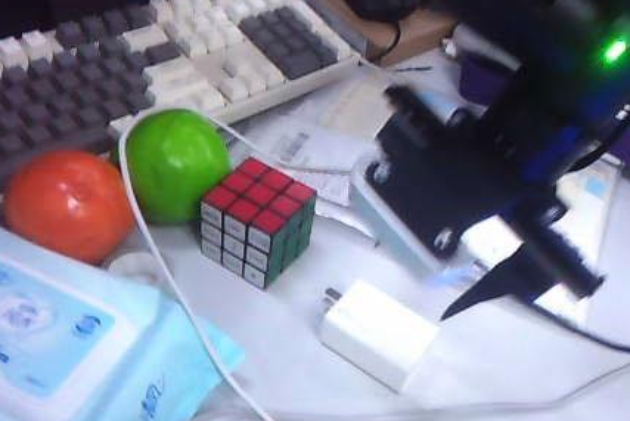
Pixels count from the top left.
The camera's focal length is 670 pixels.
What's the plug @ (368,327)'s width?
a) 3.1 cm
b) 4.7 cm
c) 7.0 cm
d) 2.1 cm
c
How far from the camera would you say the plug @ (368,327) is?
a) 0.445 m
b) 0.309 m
a
